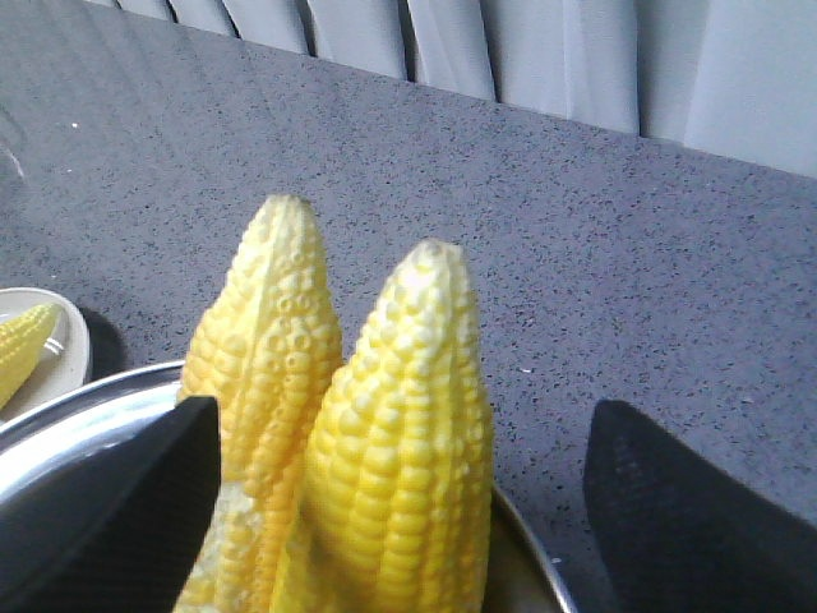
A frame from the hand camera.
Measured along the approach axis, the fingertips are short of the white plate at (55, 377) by 246 mm.
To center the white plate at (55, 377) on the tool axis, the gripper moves 213 mm left and 122 mm down.
